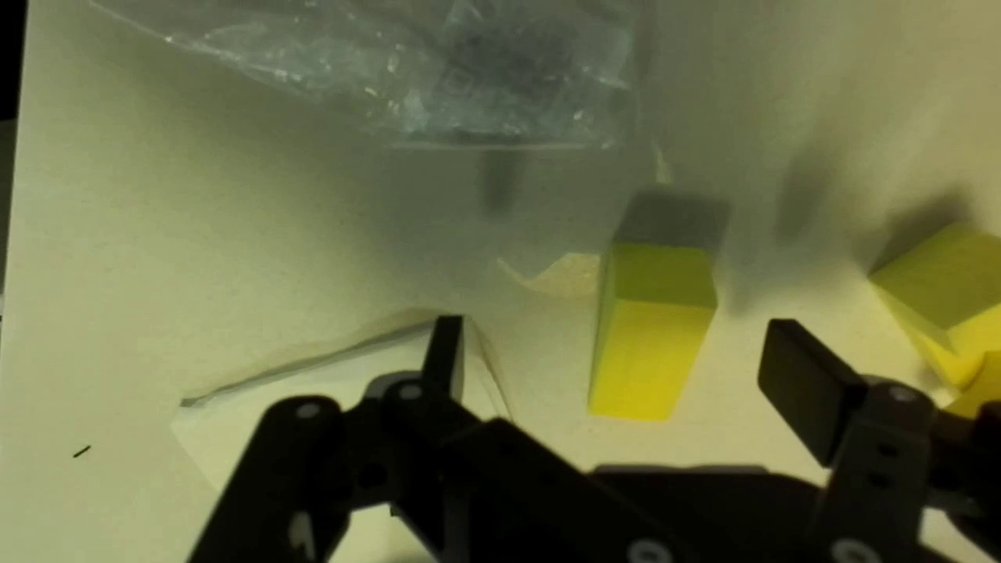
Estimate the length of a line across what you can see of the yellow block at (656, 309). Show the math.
True span ≈ 5.7 cm
Endpoints: (644, 419), (664, 247)
Span in pixels = sqrt((664 - 644)^2 + (419 - 247)^2) = 173 px
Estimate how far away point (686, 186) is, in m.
0.174
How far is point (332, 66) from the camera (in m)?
0.164
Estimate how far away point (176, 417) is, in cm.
21.4
